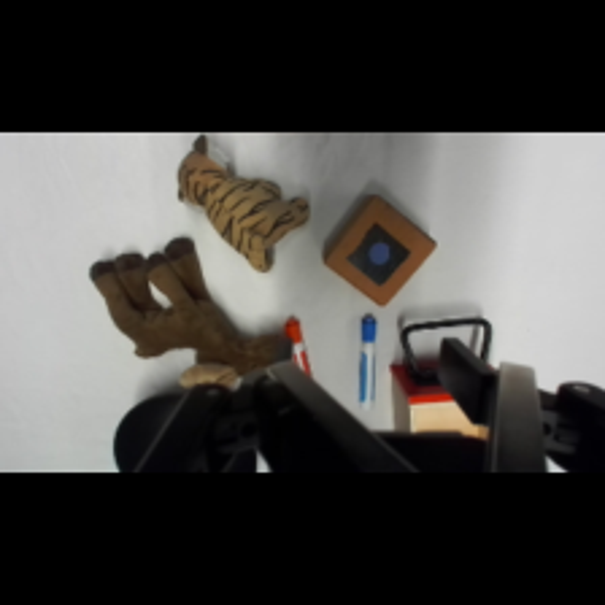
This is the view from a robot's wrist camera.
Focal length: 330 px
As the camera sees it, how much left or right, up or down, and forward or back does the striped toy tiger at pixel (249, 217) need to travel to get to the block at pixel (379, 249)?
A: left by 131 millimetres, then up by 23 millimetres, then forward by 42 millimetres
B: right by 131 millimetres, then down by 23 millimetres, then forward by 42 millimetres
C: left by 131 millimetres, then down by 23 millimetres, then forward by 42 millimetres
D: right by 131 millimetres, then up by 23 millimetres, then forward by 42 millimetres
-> B
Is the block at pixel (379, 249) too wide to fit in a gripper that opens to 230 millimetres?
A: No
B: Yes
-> A
